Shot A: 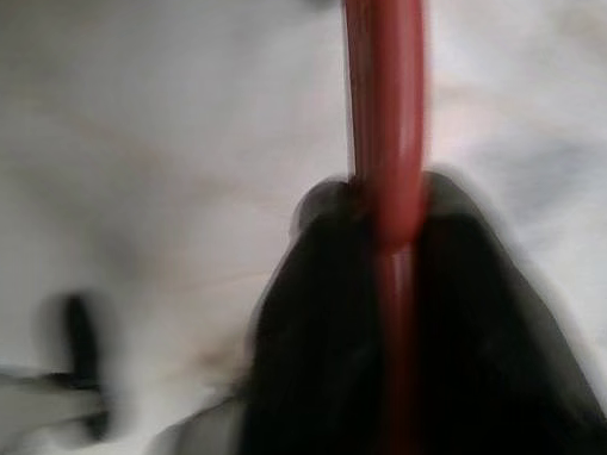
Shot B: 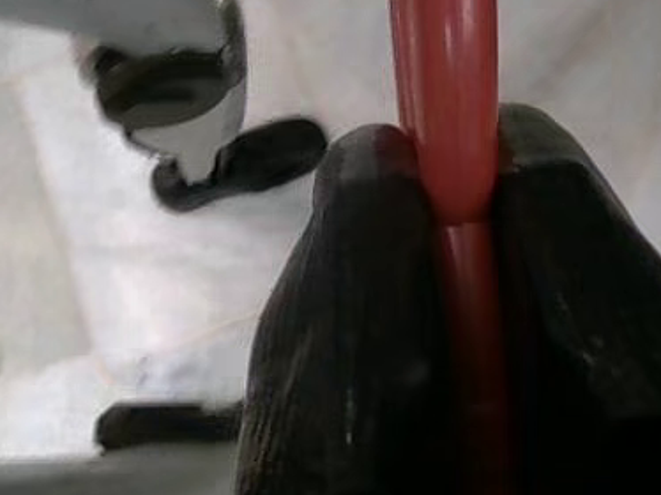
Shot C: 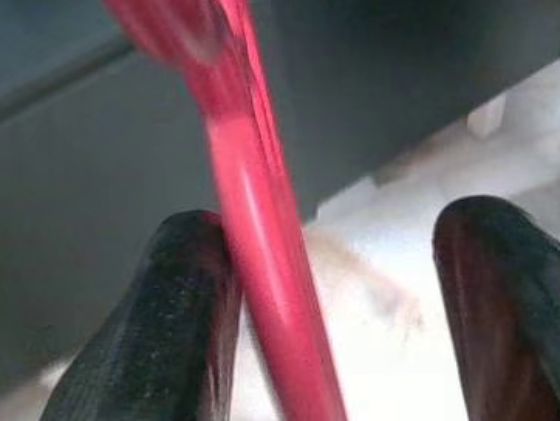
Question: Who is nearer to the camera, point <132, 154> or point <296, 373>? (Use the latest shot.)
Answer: point <296, 373>

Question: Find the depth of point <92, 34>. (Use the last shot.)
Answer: about 43.2 centimetres

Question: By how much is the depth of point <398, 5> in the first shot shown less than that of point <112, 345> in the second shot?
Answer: 64.8 centimetres

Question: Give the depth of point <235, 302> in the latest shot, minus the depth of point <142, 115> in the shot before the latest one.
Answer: -30.3 centimetres

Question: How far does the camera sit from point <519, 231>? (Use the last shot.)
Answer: about 8.0 centimetres

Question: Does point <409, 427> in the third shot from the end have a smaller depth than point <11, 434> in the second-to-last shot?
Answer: yes

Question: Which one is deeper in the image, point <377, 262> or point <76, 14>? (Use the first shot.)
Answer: point <76, 14>

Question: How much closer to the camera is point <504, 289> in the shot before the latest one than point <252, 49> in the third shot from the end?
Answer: 61.0 centimetres

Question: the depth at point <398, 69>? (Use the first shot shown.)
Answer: about 6.5 centimetres

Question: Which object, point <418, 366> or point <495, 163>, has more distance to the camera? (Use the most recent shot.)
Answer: point <495, 163>

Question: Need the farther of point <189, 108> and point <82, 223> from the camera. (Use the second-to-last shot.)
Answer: point <82, 223>

